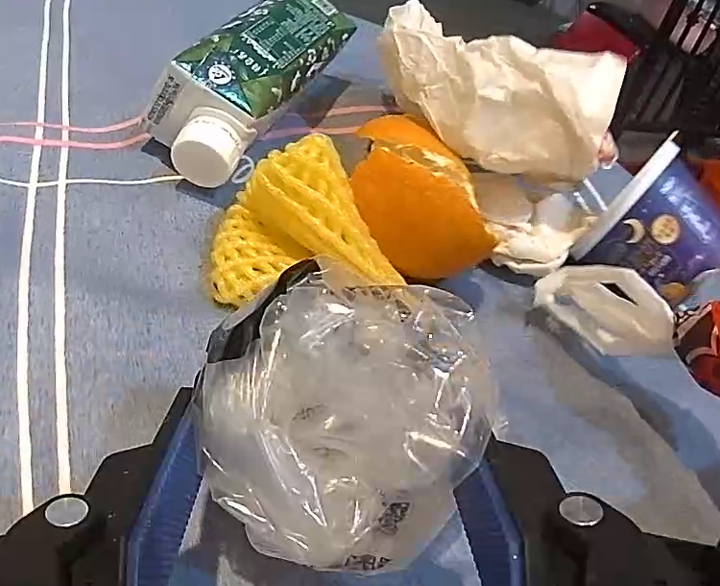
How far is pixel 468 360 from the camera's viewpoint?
10.8cm

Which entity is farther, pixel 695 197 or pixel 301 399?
pixel 695 197

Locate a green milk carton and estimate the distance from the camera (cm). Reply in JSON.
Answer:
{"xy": [257, 66], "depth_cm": 24.0}

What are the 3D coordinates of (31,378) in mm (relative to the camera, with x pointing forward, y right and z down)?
(165, -104, 29)

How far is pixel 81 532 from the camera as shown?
70 millimetres

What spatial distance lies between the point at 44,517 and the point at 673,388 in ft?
0.829

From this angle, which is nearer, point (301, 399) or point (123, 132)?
point (301, 399)

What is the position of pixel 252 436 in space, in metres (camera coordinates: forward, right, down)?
(0.102, -0.019, 0.026)

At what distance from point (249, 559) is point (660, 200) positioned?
22.5cm

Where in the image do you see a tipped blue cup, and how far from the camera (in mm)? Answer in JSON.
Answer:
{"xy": [660, 220], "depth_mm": 246}

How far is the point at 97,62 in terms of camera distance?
0.295 m

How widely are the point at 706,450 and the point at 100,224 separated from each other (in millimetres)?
270

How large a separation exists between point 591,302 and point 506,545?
6.71 inches

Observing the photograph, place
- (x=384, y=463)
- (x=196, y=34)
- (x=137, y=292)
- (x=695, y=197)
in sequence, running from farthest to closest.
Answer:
(x=196, y=34), (x=695, y=197), (x=137, y=292), (x=384, y=463)

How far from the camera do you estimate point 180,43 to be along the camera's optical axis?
12.92 inches

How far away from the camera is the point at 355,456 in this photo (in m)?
0.101

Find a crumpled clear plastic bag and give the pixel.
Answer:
(344, 431)

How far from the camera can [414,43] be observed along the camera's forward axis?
243 millimetres

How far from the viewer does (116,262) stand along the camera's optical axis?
21.0cm

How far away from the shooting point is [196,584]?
0.453 feet
